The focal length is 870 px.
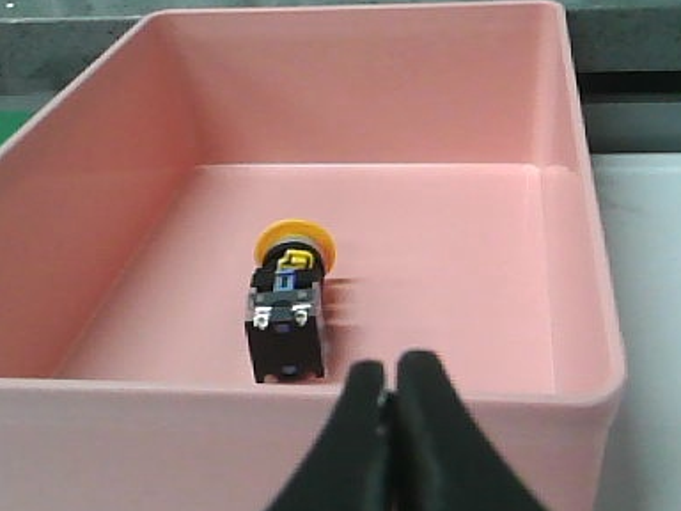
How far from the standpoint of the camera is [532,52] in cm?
48.2

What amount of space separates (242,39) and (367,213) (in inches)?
4.97

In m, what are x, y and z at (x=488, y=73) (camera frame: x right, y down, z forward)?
(0.085, -0.104, 0.492)

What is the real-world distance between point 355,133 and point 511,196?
0.10 metres

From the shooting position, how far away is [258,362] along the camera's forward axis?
367 mm

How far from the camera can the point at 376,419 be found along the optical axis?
95 millimetres

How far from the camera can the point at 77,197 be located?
16.43 inches

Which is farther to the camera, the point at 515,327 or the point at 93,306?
the point at 93,306

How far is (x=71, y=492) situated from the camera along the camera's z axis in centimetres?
26.5

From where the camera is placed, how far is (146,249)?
0.47 meters

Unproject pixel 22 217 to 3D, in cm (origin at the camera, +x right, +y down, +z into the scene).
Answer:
(-13.3, -1.6, 37.5)

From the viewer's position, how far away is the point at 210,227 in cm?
48.8

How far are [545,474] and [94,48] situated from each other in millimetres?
415

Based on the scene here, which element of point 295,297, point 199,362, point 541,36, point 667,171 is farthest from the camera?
point 667,171

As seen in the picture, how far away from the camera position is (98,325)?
0.42 m

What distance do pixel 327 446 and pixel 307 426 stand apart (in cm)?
14.8

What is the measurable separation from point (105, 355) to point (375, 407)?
324mm

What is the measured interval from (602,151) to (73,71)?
0.34 meters

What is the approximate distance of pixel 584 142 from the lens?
33.5cm

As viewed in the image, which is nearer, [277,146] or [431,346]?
[431,346]

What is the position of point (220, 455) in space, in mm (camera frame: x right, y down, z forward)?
(-32, 54, 247)

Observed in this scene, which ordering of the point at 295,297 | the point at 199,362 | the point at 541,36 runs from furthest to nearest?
the point at 541,36 → the point at 199,362 → the point at 295,297

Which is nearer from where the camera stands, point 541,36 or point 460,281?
point 460,281
